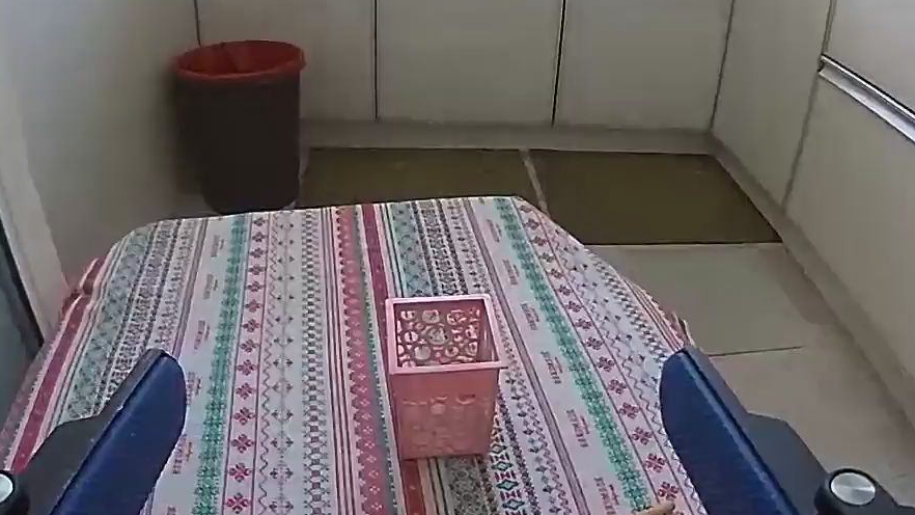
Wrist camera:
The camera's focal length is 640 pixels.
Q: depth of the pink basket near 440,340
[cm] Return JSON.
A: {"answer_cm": 47.5}
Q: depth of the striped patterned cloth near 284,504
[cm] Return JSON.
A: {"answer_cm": 40.9}
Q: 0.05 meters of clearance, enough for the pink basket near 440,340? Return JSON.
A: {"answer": false}
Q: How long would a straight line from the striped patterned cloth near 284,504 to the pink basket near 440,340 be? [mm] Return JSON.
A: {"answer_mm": 170}
